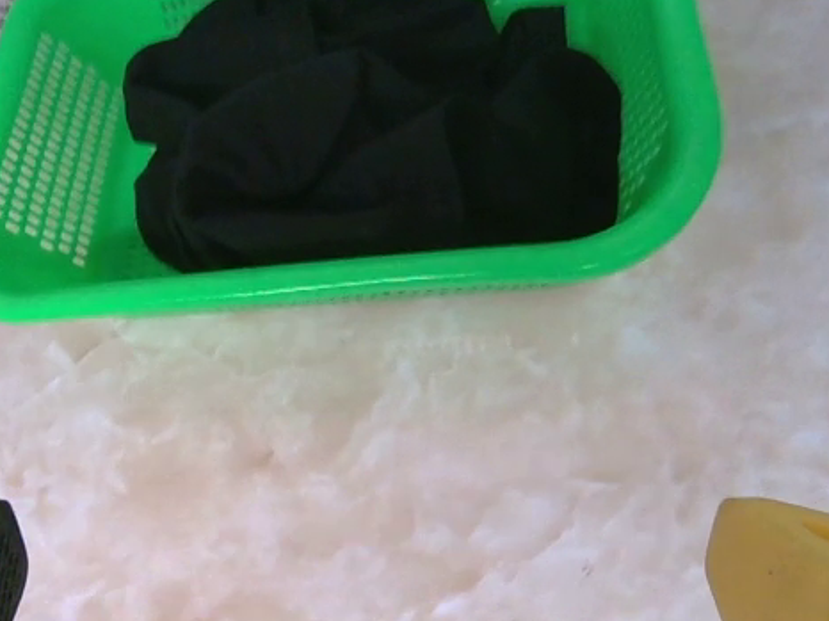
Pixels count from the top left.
Operator: how far do the fingers have to go forward to get to the black t-shirt near (362,120)
Answer in inches. Format: JSON
Robot: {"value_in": 10.2}
